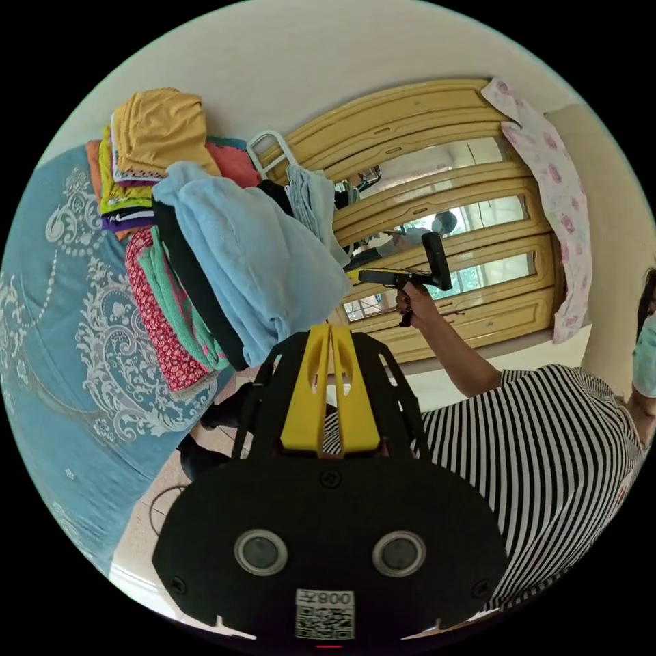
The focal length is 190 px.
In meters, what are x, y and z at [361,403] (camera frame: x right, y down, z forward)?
(0.013, 0.030, 0.075)

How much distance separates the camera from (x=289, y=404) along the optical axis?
7.4 centimetres

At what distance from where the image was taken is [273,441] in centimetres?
6.0

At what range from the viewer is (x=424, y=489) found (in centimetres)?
4.1

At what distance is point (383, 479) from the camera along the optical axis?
0.148ft

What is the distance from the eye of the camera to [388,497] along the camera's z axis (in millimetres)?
40

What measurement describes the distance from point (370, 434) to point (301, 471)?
0.095ft

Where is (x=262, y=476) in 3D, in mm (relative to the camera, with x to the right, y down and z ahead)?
(-20, 44, 45)

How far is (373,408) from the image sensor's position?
0.241ft

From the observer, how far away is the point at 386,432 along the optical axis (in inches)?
2.51

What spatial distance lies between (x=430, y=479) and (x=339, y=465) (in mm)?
29

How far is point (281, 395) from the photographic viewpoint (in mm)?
77

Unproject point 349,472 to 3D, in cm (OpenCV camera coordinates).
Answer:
(0.6, 4.2, 4.8)

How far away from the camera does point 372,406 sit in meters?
0.074
